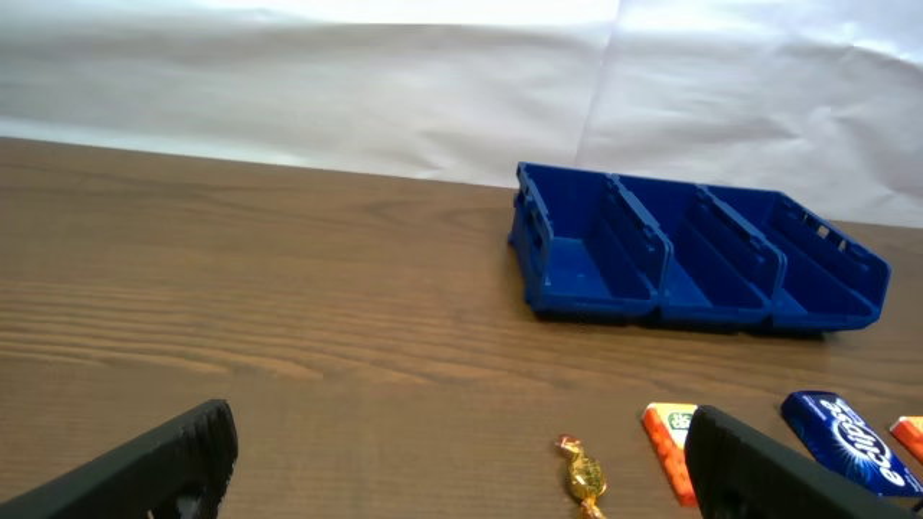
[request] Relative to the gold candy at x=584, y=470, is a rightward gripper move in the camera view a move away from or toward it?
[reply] toward
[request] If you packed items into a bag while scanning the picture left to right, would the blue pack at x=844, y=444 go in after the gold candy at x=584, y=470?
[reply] yes
